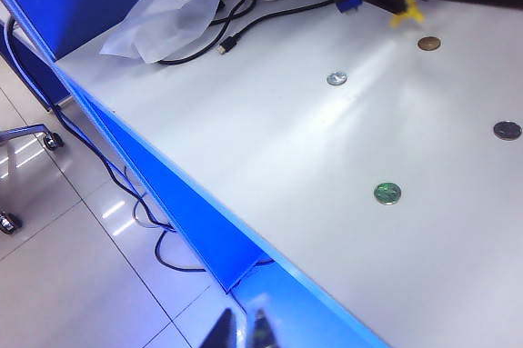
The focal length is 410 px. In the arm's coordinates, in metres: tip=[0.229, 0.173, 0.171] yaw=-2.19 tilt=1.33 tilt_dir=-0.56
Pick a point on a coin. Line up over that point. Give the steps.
Coin: pixel (428, 43)
Where the gripper would land: below the picture
Error right in the picture ~ 0.114 m
Error up in the picture ~ 0.316 m
Picture right, in the arm's axes = (cos(yaw), sin(yaw)) = (cos(-2.19), sin(-2.19)) = (-0.580, -0.814)
Picture up, in the arm's axes = (-sin(yaw), cos(yaw)) = (0.814, -0.580)
Move = error right * picture right + error up * picture up = 0.114 * (-0.580, -0.814) + 0.316 * (0.814, -0.580) = (0.191, -0.276) m
Goal = tip + move = (0.229, 0.173) + (0.191, -0.276) = (0.420, -0.103) m
Length of the move = sqrt(0.191**2 + (-0.276)**2) = 0.336 m
Already lined up (within 0.02 m)? 0.336 >= 0.02, so no
